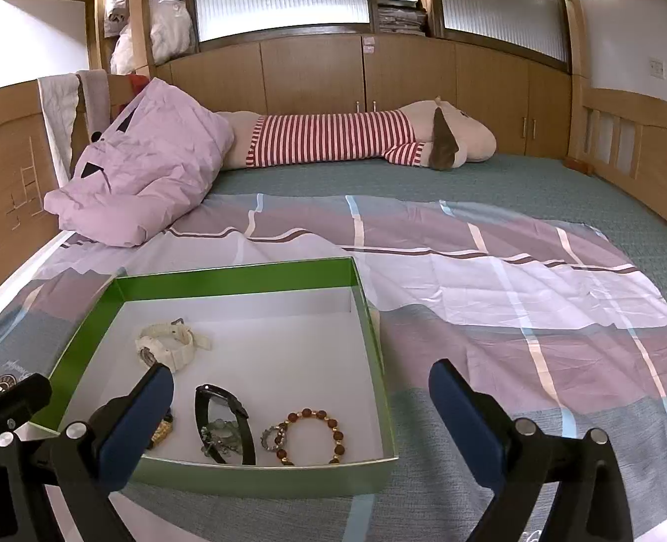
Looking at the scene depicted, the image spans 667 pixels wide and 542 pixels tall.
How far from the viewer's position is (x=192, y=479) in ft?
0.464

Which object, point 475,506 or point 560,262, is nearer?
point 475,506

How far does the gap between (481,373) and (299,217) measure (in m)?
0.403

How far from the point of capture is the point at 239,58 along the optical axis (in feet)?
2.995

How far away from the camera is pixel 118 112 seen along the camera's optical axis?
0.729 m

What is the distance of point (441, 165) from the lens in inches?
32.39

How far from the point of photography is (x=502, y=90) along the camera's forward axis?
38.22 inches

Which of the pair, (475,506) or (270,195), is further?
(270,195)

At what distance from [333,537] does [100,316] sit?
29.7cm

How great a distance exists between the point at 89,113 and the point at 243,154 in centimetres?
50.7

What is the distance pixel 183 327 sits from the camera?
0.942ft

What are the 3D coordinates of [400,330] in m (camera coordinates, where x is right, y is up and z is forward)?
(0.069, -0.060, 0.305)

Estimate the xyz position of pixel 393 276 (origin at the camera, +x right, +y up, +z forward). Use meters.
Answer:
(0.078, -0.007, 0.394)

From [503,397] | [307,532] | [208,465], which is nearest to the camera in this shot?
[208,465]

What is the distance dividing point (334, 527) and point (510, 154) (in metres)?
1.403

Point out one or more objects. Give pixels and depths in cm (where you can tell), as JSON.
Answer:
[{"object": "white watch", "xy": [167, 343], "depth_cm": 26.2}, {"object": "brown bead bracelet", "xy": [315, 436]}, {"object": "green-walled box", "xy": [233, 270], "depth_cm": 29.2}, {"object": "black watch", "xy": [223, 415], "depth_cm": 22.7}]

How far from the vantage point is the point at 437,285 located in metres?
0.372

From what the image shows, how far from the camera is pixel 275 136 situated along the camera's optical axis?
0.871 m
